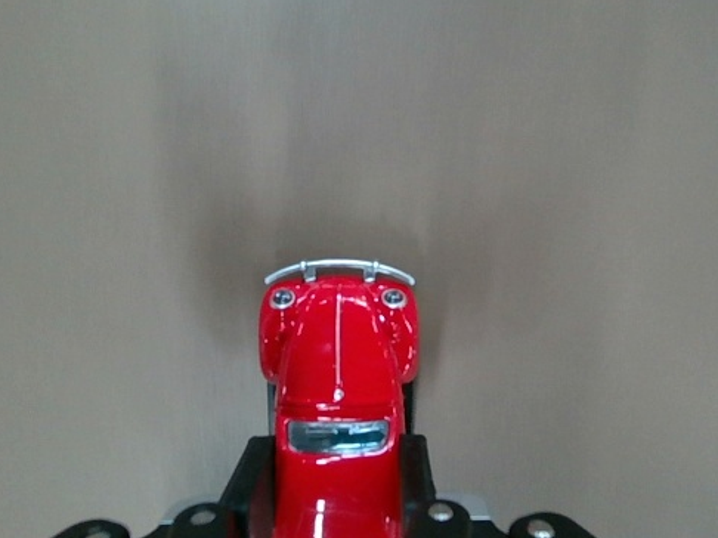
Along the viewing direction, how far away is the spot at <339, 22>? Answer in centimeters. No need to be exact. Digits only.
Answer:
15
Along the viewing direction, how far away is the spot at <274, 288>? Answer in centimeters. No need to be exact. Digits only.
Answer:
15
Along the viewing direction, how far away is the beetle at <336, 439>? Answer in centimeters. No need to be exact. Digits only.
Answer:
14
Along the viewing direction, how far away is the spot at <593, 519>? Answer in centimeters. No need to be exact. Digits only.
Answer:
19
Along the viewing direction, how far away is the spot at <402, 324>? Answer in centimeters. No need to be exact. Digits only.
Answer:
15
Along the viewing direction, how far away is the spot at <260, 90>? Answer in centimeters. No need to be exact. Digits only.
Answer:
16
